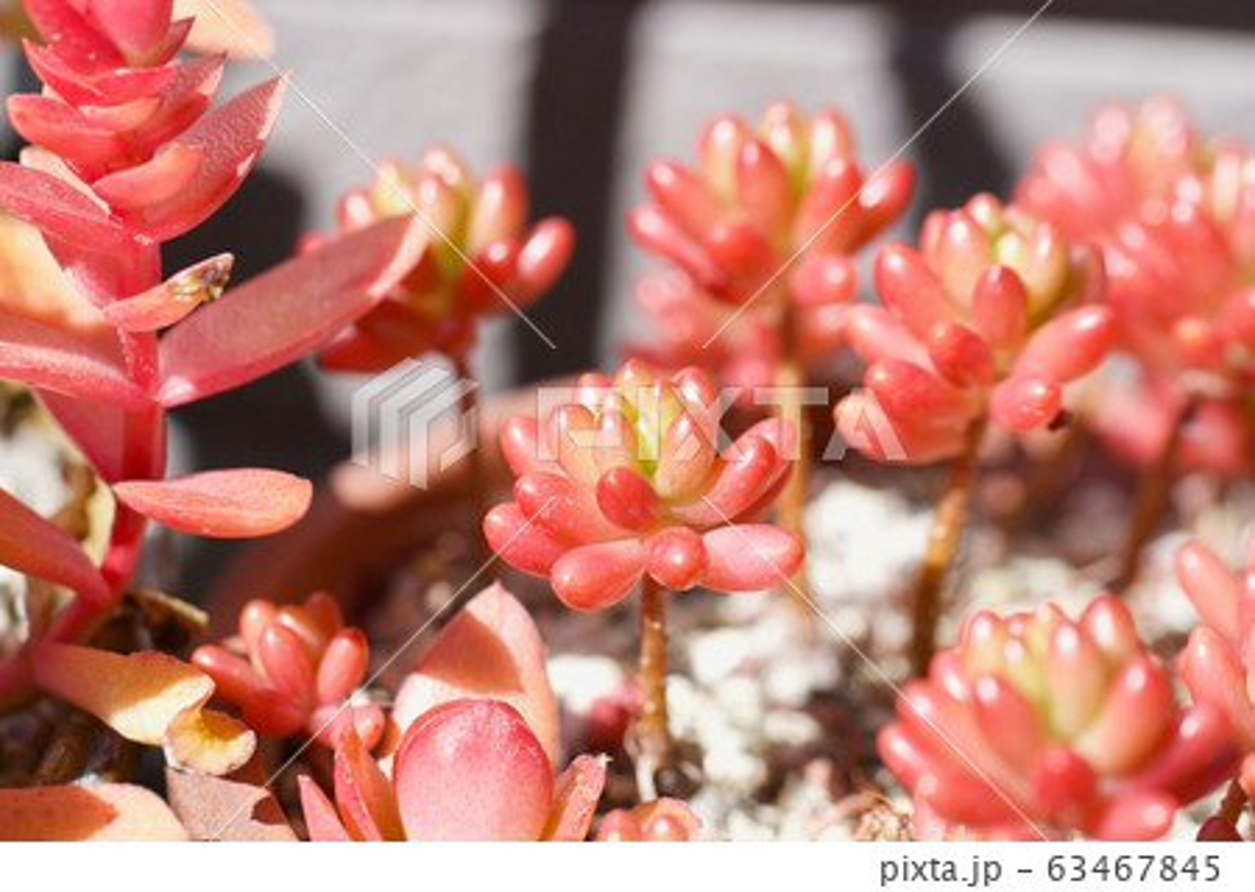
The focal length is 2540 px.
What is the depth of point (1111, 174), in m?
0.282
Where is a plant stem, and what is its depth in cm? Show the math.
Position in the image: (804, 450)
Edges: (787, 299), (807, 617)
Apparent size = sqrt((807 - 787)^2 + (617 - 299)^2) = 319 px
True size ≈ 3.4 cm
Depth = focal length * true size / apparent size = 2540 * 3.4 / 319 = 27.1 cm
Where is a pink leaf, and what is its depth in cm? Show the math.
Position in the image: (285, 310)
Edges: (160, 391), (422, 232)
Apparent size = sqrt((422 - 160)^2 + (391 - 232)^2) = 306 px
True size ≈ 2.9 cm
Depth = focal length * true size / apparent size = 2540 * 2.9 / 306 = 24.1 cm
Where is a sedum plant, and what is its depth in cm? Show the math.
Position in the image: (762, 260)
Edges: (779, 104), (801, 600)
Apparent size = sqrt((801 - 779)^2 + (600 - 104)^2) = 496 px
True size ≈ 5.0 cm
Depth = focal length * true size / apparent size = 2540 * 5.0 / 496 = 25.6 cm
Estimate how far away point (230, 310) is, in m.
0.236
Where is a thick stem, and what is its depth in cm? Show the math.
Position in the image: (944, 547)
Edges: (913, 673), (977, 419)
Apparent size = sqrt((977 - 913)^2 + (673 - 419)^2) = 262 px
True size ≈ 2.6 cm
Depth = focal length * true size / apparent size = 2540 * 2.6 / 262 = 25.2 cm
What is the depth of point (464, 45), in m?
0.346
